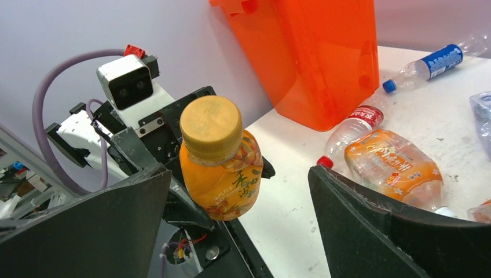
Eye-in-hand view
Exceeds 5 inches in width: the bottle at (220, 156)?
No.

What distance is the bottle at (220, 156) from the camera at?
About 0.146 meters.

